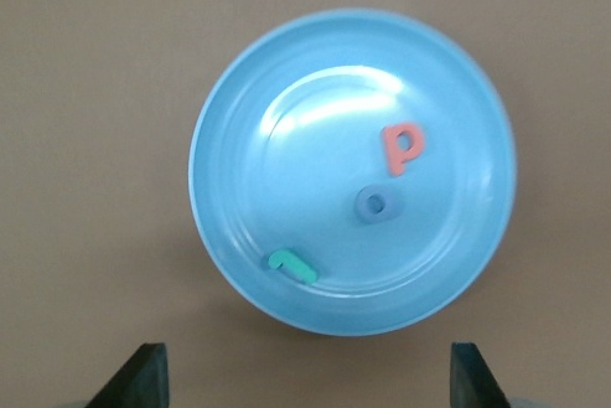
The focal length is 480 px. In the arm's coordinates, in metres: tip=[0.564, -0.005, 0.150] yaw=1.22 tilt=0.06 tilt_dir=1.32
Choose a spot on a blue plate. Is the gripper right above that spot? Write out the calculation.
Blue plate: at (239, 228)
Going straight down, the gripper lands at: (312, 250)
Offset right in the picture ≈ -0.045 m
Offset up in the picture ≈ 0.016 m
Picture right, in the arm's axes = (cos(yaw), sin(yaw)) = (cos(1.22), sin(1.22)) = (0.344, 0.939)
Picture up, in the arm's axes = (-sin(yaw), cos(yaw)) = (-0.939, 0.344)
Move = offset right × picture right + offset up × picture up = -0.045 × (0.344, 0.939) + 0.016 × (-0.939, 0.344) = (-0.031, -0.037) m
Target = tip + move = (0.564, -0.005) + (-0.031, -0.037) = (0.533, -0.042) m
Distance to move = √((-0.031)² + (-0.037)²) = 0.048 m
Lined up (within 0.02 m)? 0.048 ≥ 0.02, so no
